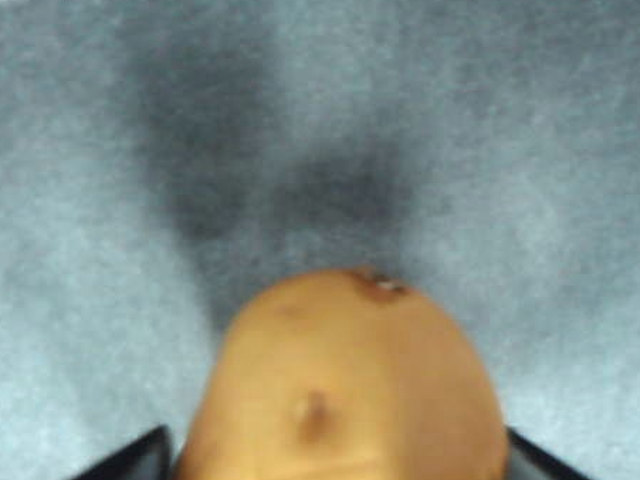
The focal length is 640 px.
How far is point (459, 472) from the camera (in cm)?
10.1
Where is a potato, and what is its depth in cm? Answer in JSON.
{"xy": [331, 463], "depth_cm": 9.5}
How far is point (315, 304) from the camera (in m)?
0.108
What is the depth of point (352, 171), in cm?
13.1
